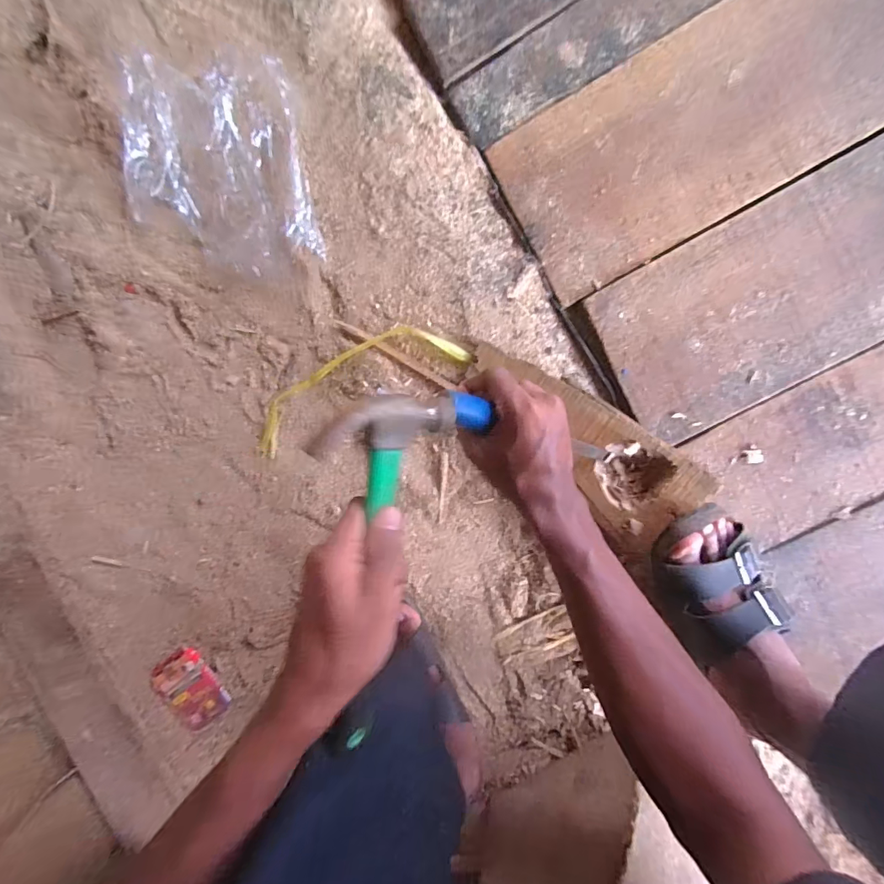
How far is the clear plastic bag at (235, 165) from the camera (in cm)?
48.8
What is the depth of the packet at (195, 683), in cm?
57.4
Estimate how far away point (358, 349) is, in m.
0.512
